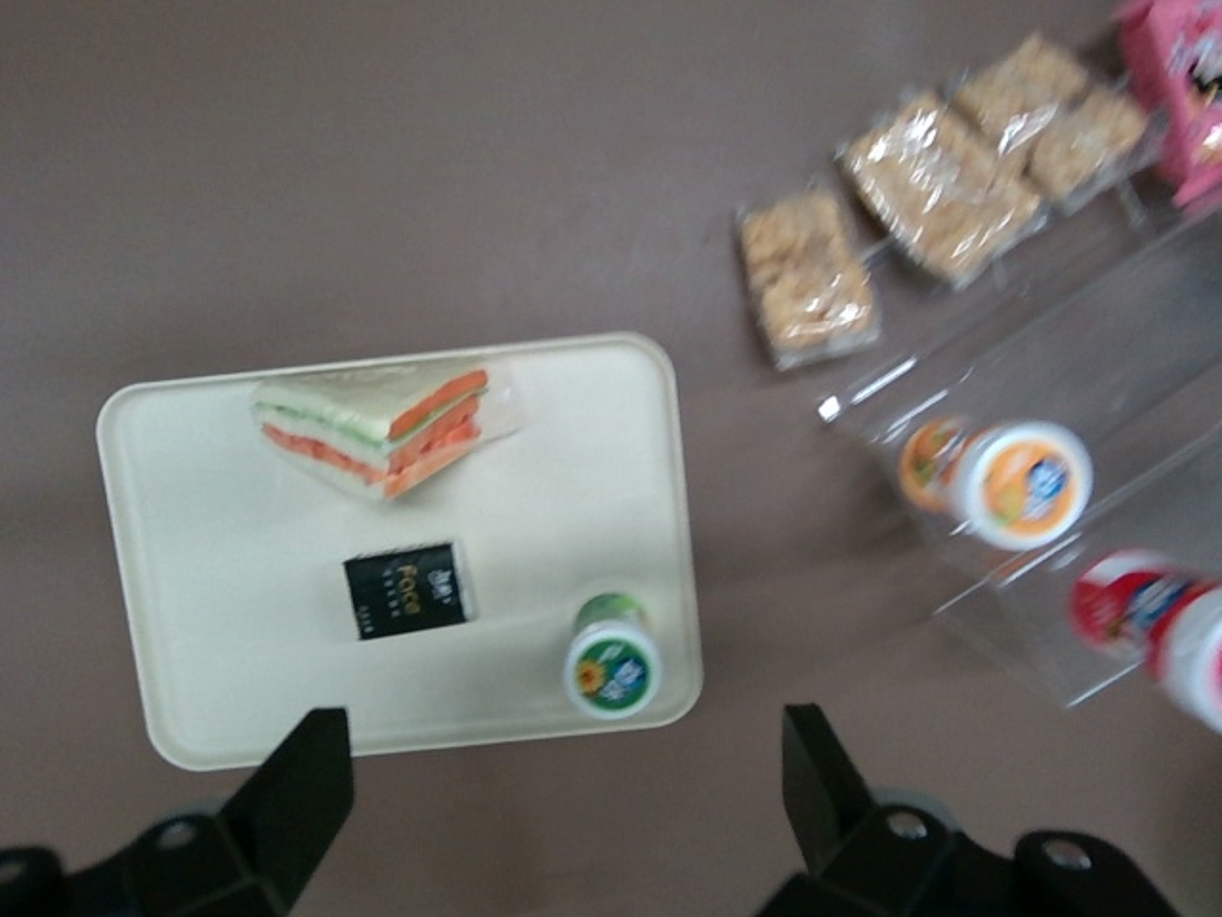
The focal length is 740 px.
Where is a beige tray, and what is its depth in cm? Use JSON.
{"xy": [193, 575], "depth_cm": 50.2}
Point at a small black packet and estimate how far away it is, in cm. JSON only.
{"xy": [405, 591], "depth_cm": 47.5}
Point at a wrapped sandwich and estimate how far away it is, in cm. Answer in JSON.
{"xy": [384, 426], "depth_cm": 39.1}
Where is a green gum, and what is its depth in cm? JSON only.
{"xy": [611, 665], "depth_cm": 41.7}
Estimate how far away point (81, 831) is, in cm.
51.8
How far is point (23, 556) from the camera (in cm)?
49.9
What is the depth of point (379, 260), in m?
0.483
